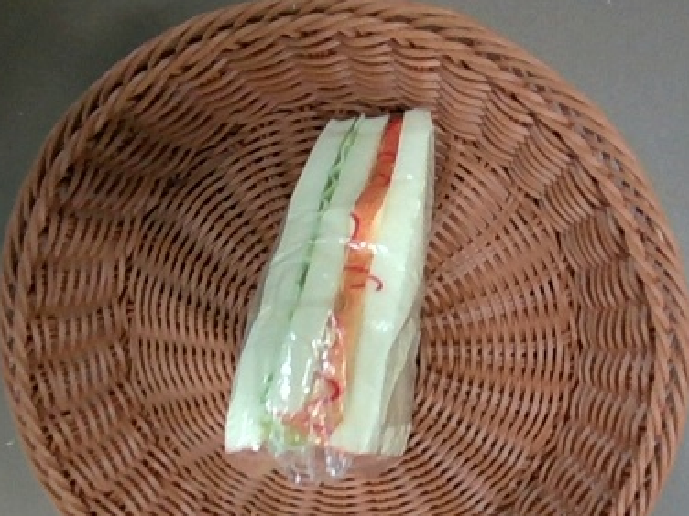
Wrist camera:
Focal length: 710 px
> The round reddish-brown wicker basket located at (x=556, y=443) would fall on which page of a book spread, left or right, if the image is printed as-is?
Right
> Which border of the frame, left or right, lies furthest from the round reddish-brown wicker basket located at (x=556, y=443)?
Left
